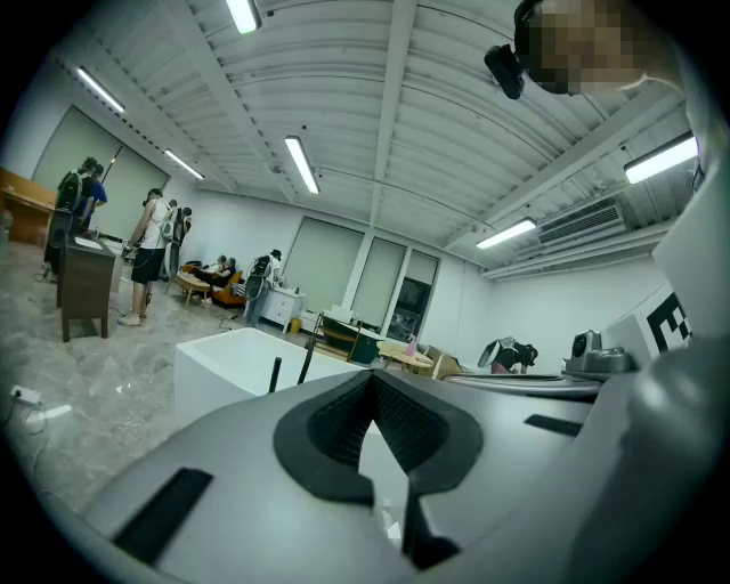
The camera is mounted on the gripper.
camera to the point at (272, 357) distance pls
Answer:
around 1.21 meters
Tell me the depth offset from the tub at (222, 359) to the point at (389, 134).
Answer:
around 0.47 meters
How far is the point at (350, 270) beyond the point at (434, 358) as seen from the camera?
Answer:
around 1.20 meters
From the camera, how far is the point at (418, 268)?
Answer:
around 3.73 meters
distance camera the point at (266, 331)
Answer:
around 2.70 meters
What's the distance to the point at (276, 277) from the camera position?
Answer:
around 3.05 meters
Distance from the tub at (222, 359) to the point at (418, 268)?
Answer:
around 3.65 meters
